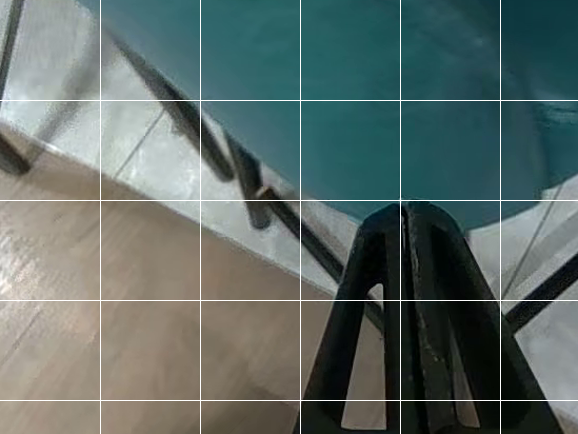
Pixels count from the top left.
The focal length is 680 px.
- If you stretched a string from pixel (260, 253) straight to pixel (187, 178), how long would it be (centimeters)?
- 17.9 cm
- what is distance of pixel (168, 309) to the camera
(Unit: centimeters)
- 97.7 cm
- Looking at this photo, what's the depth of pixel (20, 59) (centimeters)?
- 124.5 cm
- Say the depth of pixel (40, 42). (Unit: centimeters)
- 125.0 cm
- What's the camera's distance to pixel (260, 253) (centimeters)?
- 97.8 cm
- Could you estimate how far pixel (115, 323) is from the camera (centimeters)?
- 98.9 cm
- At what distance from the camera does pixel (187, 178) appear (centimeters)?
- 106.1 cm
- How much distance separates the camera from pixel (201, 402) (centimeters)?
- 90.8 cm
